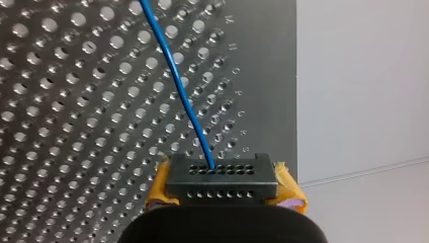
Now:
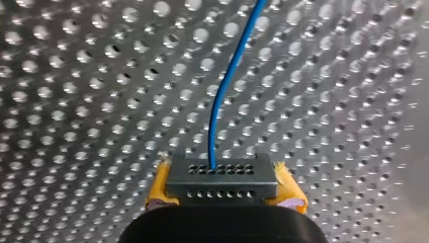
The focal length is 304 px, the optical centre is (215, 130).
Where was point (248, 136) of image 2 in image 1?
[110, 164]
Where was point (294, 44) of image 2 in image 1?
[129, 88]
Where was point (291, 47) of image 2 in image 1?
[127, 90]
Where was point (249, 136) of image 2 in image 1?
[111, 164]
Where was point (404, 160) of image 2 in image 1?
hidden
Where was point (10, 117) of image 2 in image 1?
out of view
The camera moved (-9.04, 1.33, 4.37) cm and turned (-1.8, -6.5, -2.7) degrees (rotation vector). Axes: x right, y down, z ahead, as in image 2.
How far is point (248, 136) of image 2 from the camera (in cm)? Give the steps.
In image 1: (110, 164)
Lens distortion: small
Corrected for the turn = (110, 164) rotated by (1.8, 6.5, 2.7) degrees = (146, 149)
Disparity in x = 146 - 248 = -102 px
Pixels from centre = 146 - 215 = -69 px
Depth = (focal length * move right - pixels from centre * move ahead) / disparity = (304 * (-9.04) - (-69) * 4.37) / (-102) = (-2748.16 - (-301.53)) / (-102) = -2446.63 / (-102) = 24.0 cm
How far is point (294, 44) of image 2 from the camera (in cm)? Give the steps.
In image 1: (129, 88)
Lens distortion: small
Corrected for the turn = (129, 88) rotated by (1.8, 6.5, 2.7) degrees = (167, 76)
Disparity in x = 167 - 294 = -127 px
Pixels from centre = 167 - 215 = -48 px
Depth = (focal length * move right - pixels from centre * move ahead) / disparity = (304 * (-9.04) - (-48) * 4.37) / (-127) = (-2748.16 - (-209.76)) / (-127) = -2538.4 / (-127) = 20.0 cm
